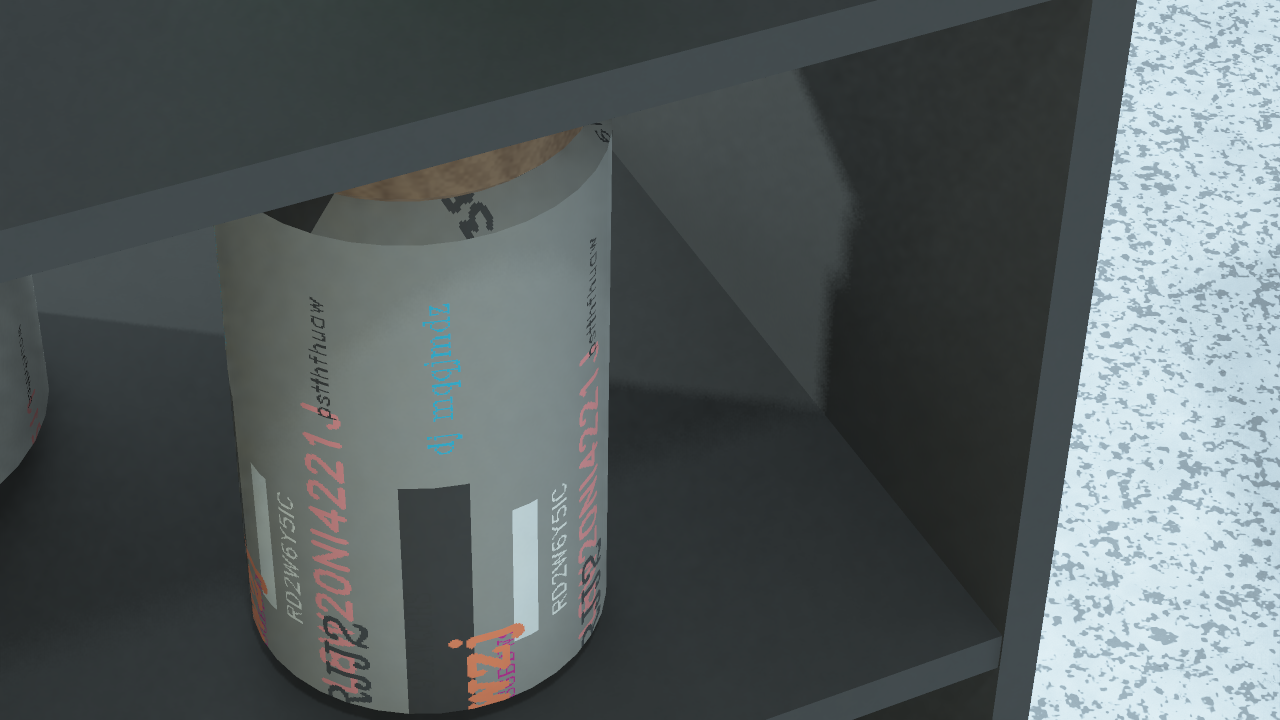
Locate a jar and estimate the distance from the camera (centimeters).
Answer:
[427,423], 47.1 centimeters

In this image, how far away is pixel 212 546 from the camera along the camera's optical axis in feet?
1.823

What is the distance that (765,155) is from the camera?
1.900 ft

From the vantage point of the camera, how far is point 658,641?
0.538 metres

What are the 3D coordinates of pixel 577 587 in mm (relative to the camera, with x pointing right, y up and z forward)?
(-11, -40, 516)

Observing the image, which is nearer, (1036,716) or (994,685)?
(994,685)

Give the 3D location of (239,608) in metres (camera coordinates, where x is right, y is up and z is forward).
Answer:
(-0.075, -0.046, 0.543)

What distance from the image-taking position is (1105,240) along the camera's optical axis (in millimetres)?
2347

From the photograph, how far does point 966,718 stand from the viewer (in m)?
0.566

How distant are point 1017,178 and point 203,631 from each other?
0.173 meters

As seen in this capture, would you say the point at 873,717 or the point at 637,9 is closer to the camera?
the point at 637,9

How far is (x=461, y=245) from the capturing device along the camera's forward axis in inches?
17.68

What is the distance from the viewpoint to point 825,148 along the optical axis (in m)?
0.553

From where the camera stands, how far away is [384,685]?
511 millimetres

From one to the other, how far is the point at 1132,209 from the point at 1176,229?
4.2cm

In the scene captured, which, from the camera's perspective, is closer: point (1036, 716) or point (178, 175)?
point (178, 175)

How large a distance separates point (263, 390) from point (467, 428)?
35 millimetres
